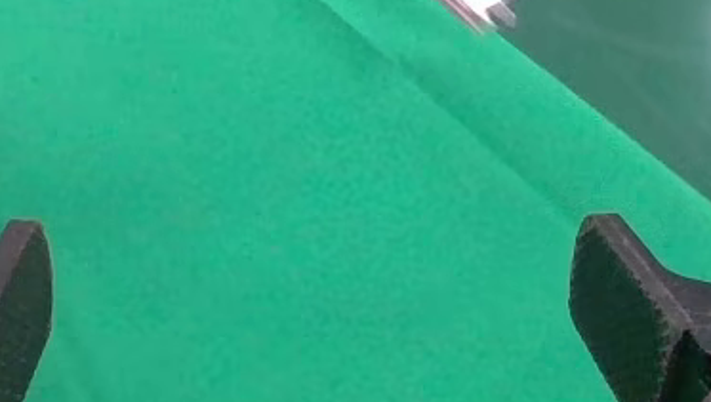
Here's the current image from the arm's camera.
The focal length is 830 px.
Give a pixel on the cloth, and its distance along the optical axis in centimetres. (246, 166), 61.9 cm
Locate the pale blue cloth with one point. Not found
